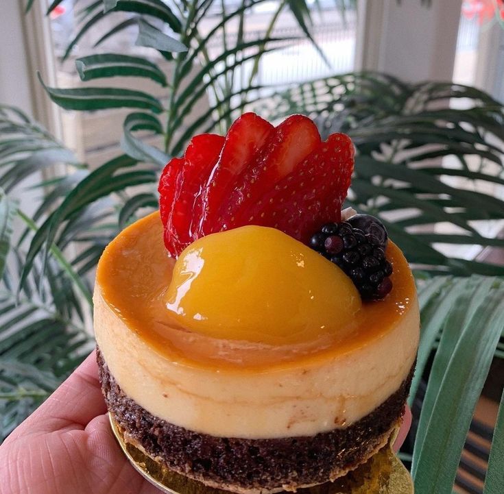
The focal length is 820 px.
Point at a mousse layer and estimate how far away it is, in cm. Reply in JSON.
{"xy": [245, 366], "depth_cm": 21.2}
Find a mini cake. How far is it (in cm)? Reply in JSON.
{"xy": [256, 316], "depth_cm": 21.7}
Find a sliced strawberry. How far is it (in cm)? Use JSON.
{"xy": [307, 192], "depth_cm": 23.5}
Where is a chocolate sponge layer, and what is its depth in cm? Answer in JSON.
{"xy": [253, 453], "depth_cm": 22.0}
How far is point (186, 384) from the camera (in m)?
0.215
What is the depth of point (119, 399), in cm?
23.7
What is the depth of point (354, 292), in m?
0.231
